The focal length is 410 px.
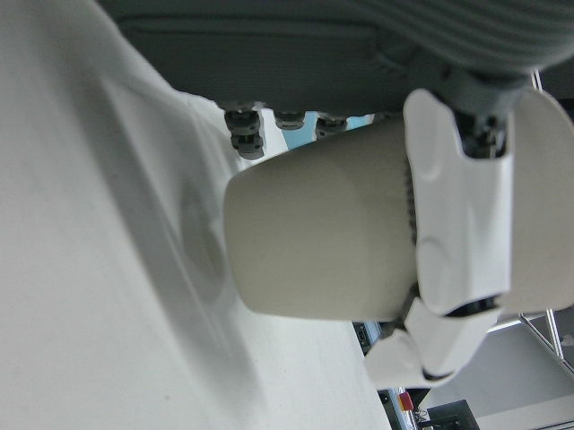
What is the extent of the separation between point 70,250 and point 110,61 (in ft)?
0.236

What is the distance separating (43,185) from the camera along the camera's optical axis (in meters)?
0.089

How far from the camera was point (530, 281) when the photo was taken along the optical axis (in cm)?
9.9

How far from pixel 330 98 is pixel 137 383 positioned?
81mm

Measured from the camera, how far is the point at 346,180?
10.8cm

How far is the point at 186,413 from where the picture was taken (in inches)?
4.46

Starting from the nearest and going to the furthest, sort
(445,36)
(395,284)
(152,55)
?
(445,36) < (152,55) < (395,284)

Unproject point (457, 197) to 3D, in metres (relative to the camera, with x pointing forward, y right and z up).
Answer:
(0.081, 0.033, 0.003)

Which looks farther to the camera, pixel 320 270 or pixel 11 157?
pixel 320 270

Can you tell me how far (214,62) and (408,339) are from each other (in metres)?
0.082

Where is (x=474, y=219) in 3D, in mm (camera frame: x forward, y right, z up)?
(81, 36, -1)

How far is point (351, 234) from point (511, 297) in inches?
1.66

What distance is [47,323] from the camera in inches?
3.10

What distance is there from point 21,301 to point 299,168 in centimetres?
7.1

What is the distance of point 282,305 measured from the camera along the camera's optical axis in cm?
12.0

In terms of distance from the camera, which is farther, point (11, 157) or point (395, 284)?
point (395, 284)

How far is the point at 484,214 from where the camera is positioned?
0.265 ft

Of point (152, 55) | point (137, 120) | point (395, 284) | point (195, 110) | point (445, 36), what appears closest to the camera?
point (445, 36)

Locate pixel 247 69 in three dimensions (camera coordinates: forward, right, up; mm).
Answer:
(87, -9, 30)

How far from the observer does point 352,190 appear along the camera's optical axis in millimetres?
107

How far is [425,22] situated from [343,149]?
0.170 ft

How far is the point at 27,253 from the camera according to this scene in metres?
0.079
